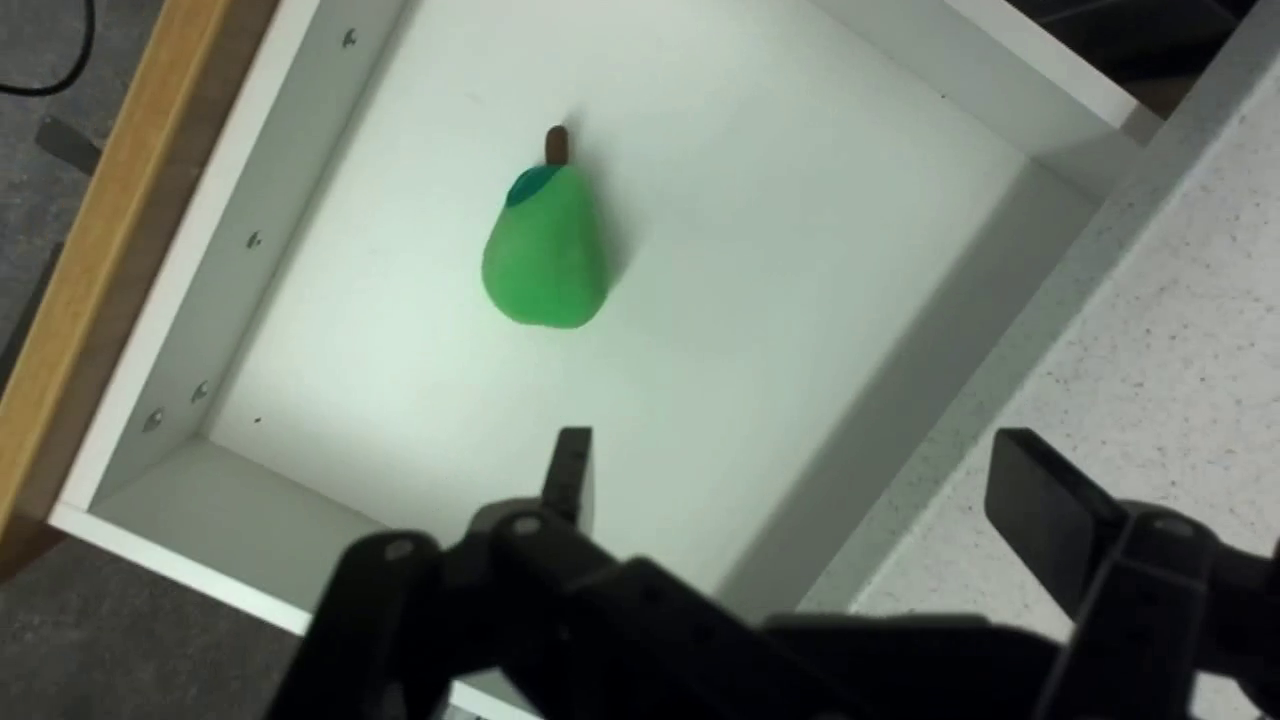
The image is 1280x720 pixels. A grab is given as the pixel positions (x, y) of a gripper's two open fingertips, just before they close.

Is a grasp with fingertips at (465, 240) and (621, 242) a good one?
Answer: Yes

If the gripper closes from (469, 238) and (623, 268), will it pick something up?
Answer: Yes

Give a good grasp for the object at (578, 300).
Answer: [[467, 245], [619, 246]]

